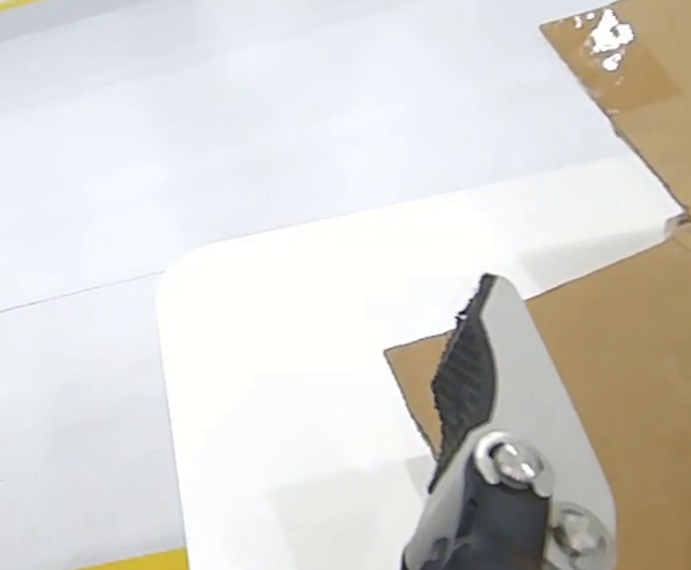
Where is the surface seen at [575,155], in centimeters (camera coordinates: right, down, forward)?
(53.7, -31.3, 174.3)

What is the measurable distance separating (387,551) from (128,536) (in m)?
0.885

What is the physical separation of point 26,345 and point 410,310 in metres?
1.133

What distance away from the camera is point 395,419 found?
0.403 metres

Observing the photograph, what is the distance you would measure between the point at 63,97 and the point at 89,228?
25.81 inches

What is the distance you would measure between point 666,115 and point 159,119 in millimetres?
1723

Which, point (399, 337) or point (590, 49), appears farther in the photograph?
point (399, 337)

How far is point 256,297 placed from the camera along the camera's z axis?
1.503 feet

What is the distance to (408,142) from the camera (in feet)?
5.760

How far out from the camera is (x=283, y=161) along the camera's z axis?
171.0cm

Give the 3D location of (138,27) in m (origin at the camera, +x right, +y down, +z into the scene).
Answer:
(-0.716, -0.931, 2.195)

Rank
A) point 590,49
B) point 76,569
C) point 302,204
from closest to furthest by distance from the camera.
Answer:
point 590,49, point 76,569, point 302,204

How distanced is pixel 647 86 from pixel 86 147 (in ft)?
5.625

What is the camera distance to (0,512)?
108.2 centimetres

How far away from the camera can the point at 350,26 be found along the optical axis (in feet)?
6.978

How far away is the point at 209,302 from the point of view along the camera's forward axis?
45.5cm

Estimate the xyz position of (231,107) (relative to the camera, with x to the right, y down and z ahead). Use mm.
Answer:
(-318, -518, 1861)

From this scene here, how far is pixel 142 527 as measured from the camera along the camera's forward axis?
1099mm

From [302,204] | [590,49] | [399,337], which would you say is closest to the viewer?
[590,49]

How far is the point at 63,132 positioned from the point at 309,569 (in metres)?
1.776

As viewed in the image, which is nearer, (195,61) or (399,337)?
(399,337)

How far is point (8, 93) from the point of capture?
6.398ft

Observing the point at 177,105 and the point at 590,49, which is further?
the point at 177,105
